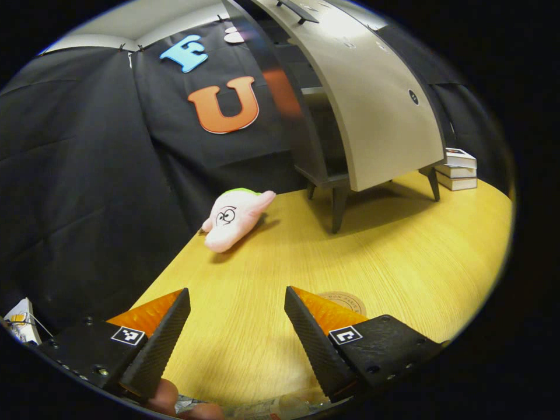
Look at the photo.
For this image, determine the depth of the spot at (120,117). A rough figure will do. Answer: 48 centimetres
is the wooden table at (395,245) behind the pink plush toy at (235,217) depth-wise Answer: No
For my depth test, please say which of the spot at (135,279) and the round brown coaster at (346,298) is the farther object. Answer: The spot at (135,279)
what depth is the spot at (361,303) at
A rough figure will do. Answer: 20 centimetres
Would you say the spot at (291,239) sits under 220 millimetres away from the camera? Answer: No
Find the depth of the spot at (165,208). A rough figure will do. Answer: 70 centimetres
